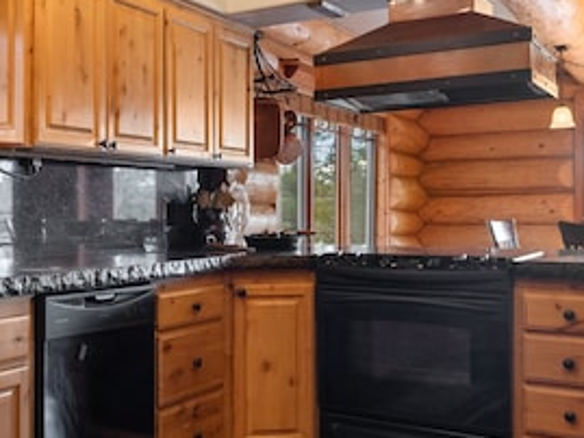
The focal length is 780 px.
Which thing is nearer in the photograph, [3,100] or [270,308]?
[3,100]

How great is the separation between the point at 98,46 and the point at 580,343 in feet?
6.81

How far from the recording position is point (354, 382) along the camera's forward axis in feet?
10.9

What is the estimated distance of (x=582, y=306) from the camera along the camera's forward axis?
302 centimetres

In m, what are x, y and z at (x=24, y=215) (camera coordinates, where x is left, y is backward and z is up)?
(1.08, -3.01, 0.01)

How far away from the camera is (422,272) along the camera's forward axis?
3.19 meters

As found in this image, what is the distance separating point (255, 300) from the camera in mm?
3285

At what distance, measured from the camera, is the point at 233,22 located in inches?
153

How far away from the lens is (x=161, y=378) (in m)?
2.79

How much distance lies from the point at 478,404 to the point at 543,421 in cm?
22

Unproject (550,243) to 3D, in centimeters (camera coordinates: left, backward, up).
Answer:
(-229, -769, -22)

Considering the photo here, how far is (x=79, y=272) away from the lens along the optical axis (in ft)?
7.59

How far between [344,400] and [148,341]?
100 centimetres

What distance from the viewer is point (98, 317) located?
2.42 m

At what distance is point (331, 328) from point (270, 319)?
25cm

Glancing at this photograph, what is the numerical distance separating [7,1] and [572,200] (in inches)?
242

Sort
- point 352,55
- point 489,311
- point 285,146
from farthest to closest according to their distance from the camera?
point 285,146 > point 352,55 > point 489,311

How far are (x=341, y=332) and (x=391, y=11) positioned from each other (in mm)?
1446

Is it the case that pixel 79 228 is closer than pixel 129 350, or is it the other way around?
pixel 129 350

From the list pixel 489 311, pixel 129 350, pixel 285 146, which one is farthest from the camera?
pixel 285 146

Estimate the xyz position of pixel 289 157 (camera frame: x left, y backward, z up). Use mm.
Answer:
(27, -4766, 375)

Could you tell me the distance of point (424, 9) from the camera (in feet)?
11.7

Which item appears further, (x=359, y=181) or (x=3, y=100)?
(x=359, y=181)
